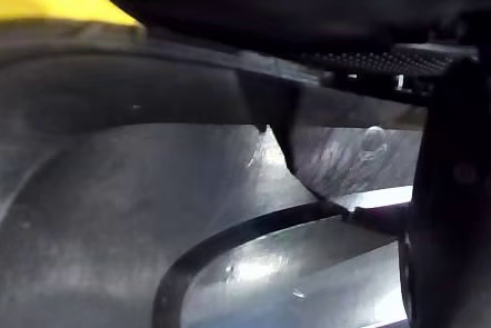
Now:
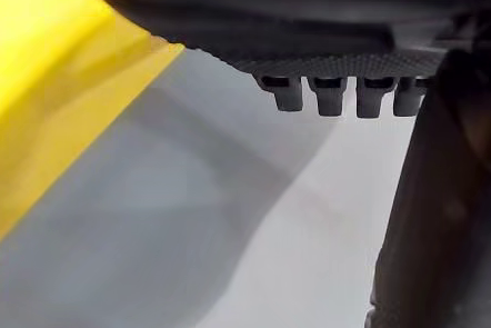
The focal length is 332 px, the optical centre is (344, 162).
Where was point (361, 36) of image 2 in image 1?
on the gripper
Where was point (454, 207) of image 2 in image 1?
on the gripper
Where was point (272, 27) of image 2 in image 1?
on the gripper
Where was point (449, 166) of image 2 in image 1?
on the gripper
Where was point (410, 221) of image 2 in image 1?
on the gripper
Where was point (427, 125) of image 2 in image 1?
on the gripper
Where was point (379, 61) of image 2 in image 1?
on the gripper
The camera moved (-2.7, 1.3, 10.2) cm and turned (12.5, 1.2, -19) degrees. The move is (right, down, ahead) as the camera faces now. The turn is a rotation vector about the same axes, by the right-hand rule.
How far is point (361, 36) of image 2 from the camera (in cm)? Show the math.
Match in image 1: it moves with the camera, so can't triangulate
Depth by eye ≈ 5.5 cm
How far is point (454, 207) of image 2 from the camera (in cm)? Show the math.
Match in image 1: it moves with the camera, so can't triangulate
Depth by eye ≈ 5.2 cm
